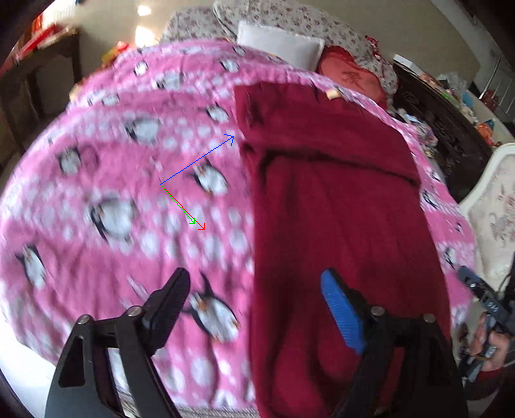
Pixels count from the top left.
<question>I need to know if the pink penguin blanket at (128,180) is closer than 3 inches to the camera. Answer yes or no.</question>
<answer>no</answer>
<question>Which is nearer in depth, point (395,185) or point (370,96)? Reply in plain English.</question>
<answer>Point (395,185), it seems.</answer>
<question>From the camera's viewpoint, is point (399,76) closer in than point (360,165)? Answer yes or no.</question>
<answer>no</answer>
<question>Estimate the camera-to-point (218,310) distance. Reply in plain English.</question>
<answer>Maybe 5.8 inches.</answer>
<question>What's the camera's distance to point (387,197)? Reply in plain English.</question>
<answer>Looks like 9.8 inches.</answer>
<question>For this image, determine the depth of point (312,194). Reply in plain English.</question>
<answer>Close to 8.7 inches.</answer>
